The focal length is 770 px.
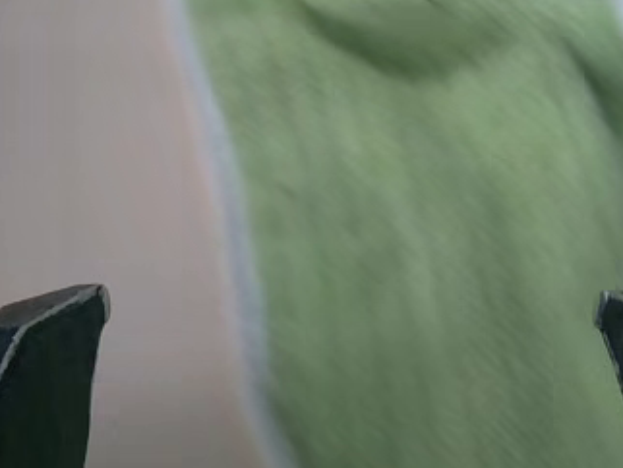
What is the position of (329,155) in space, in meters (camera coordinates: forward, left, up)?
(0.238, -0.006, 0.024)

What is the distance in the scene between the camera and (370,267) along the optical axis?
0.715ft

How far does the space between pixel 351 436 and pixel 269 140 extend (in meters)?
0.096

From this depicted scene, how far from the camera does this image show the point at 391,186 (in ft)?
0.759

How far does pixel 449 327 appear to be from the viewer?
0.682ft

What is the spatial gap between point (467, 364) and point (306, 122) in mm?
92

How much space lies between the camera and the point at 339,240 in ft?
0.731

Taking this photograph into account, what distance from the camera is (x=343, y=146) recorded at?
23.9 centimetres

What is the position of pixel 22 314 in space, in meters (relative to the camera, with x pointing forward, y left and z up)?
(0.084, 0.032, -0.009)

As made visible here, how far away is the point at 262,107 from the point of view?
248 mm

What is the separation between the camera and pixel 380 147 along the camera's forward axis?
0.782 feet

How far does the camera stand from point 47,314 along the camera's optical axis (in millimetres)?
82

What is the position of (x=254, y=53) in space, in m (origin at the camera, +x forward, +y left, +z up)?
(0.259, 0.019, 0.061)

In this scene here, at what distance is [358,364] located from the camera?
0.668ft
